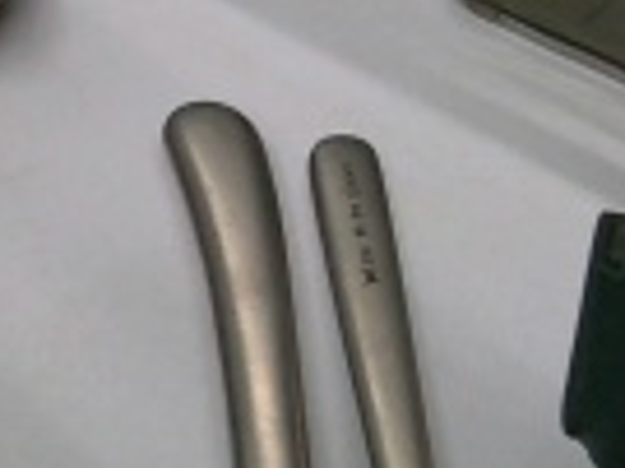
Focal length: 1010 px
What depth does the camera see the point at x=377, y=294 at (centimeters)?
18 centimeters
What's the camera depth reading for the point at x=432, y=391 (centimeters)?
17 centimeters
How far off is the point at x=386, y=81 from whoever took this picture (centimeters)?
22 centimeters
